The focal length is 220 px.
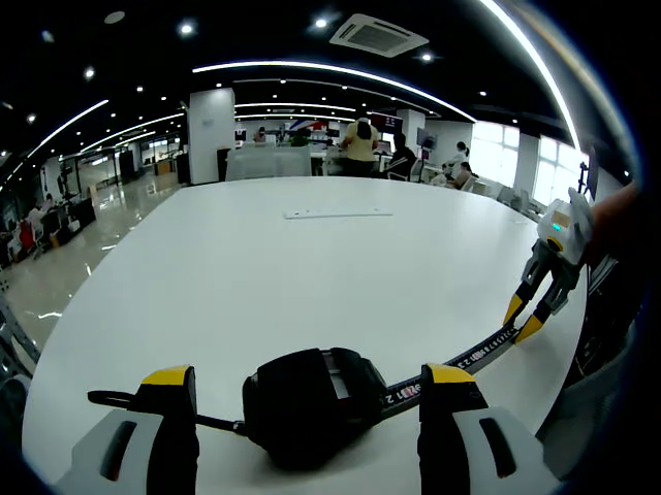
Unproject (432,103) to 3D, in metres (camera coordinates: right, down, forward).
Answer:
(3.247, -4.564, 4.415)

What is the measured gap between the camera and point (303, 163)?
1.184m

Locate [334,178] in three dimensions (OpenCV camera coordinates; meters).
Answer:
(0.075, -0.413, 1.024)

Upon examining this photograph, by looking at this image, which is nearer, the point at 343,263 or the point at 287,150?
the point at 343,263

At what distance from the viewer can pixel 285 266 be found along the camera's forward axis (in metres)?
0.334

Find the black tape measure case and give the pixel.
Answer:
(311, 402)

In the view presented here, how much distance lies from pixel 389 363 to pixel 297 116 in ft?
23.483

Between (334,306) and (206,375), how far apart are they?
0.165 metres

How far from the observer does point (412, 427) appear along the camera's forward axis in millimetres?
131

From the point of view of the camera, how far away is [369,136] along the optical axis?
277.8 cm

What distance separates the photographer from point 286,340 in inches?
8.41

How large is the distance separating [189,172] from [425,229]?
5881 mm

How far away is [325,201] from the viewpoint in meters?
0.659

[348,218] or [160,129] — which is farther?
[160,129]

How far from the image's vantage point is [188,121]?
395.8cm

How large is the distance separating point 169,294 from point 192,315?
0.065 m

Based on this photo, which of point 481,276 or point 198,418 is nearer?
point 198,418

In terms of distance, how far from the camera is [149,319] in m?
0.211
